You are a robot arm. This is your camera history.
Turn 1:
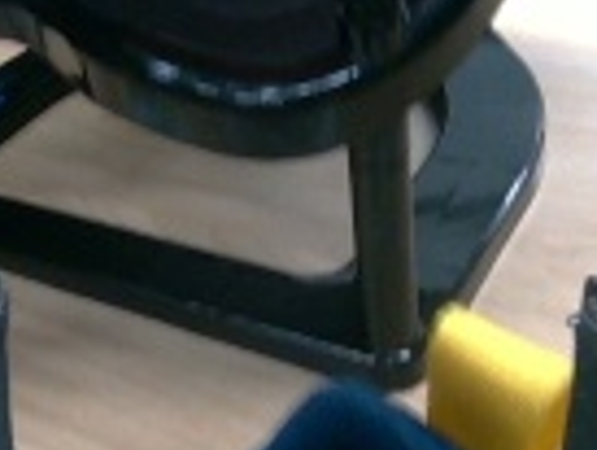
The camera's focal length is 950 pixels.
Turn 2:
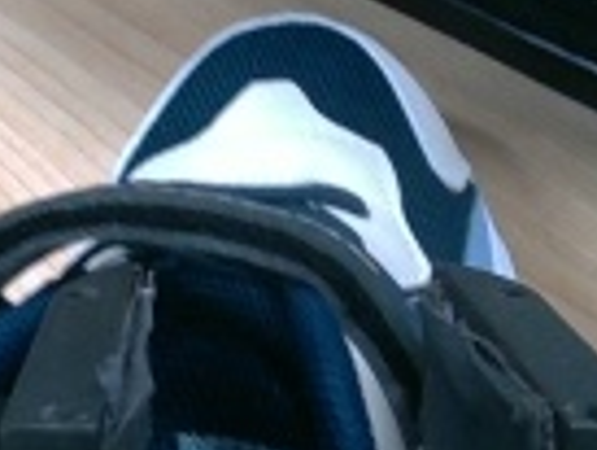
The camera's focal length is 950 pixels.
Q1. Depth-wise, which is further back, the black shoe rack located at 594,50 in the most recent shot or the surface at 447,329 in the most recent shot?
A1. The black shoe rack located at 594,50 in the most recent shot sits farther back.

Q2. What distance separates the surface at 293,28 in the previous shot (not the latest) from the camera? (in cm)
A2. It's roughly 23.8 cm from the lens.

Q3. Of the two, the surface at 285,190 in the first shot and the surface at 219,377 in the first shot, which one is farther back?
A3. The surface at 285,190 in the first shot is further away.

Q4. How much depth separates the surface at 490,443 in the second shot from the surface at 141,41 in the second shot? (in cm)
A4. Estimated 21.0 cm.

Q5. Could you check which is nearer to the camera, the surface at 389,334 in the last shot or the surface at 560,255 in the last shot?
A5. The surface at 389,334 in the last shot.

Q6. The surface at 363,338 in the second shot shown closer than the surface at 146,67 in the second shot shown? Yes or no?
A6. yes

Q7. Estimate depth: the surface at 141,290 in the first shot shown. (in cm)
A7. It's roughly 31.8 cm from the lens.

